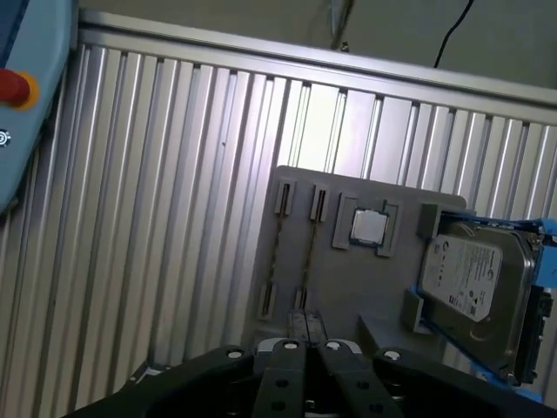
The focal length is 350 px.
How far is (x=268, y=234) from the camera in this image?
1.198 ft

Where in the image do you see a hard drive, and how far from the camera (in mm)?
[469, 279], 275 mm

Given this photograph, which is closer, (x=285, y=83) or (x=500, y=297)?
(x=500, y=297)

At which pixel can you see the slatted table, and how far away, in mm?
[157, 218], 373 mm

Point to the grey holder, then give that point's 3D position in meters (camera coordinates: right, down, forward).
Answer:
(348, 288), at (0.074, 0.081, 0.367)

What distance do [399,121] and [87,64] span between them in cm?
34.0

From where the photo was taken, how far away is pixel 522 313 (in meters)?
0.219

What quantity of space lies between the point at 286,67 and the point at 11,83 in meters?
0.261

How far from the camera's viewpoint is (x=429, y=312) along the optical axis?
12.92 inches

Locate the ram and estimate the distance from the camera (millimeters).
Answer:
(277,252), 365 millimeters

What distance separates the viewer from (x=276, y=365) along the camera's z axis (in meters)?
0.097

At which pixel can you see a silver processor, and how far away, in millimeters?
(369,226), 351 millimeters

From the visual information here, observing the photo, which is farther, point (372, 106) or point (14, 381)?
point (14, 381)

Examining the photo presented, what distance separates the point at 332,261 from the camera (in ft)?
1.197

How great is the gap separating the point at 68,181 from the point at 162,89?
0.145 m

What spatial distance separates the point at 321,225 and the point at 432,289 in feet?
0.408

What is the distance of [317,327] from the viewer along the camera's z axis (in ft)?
0.443

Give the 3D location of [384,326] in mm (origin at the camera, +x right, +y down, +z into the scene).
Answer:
(106, 114, 346)

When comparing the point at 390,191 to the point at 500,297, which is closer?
the point at 500,297

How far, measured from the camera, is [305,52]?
0.361 meters

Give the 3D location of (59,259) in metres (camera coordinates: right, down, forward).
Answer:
(-0.247, 0.053, 0.383)

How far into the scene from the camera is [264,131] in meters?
0.368
